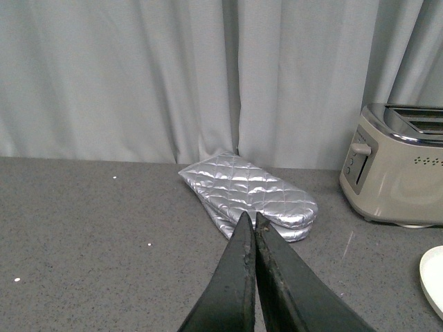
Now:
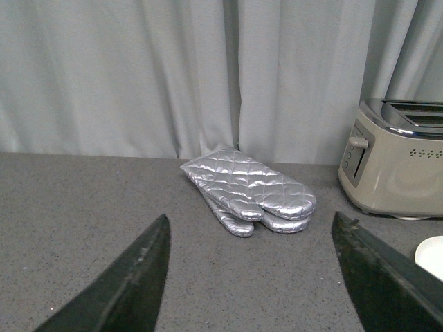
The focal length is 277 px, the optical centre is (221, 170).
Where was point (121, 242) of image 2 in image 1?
[117, 251]
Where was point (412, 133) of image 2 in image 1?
[416, 140]
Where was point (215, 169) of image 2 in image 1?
[214, 175]
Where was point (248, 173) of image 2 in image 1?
[247, 179]
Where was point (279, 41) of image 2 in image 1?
[279, 44]
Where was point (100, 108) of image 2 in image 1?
[97, 112]
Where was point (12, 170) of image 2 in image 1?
[7, 175]
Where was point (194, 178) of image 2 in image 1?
[192, 184]
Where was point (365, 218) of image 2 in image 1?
[368, 225]
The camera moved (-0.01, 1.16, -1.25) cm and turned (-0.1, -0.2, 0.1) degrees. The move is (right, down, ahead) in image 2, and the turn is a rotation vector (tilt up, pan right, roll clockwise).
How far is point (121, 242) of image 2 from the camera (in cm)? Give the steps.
Same point in image 1: (117, 251)
Lens distortion: small
Without the rotation = (117, 251) rotated by (0.1, 0.2, -0.1) degrees = (118, 251)
Shift in y = 251 - 242 = 9 px, too small to triangulate
Depth by eye ≈ 45.9 cm
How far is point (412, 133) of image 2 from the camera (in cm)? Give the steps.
Same point in image 1: (416, 140)
Lens distortion: small
Without the rotation = (416, 140) rotated by (0.1, 0.2, -0.1) degrees = (417, 139)
Shift in y = 139 - 133 = 6 px, too small to triangulate
Depth by eye ≈ 42.7 cm
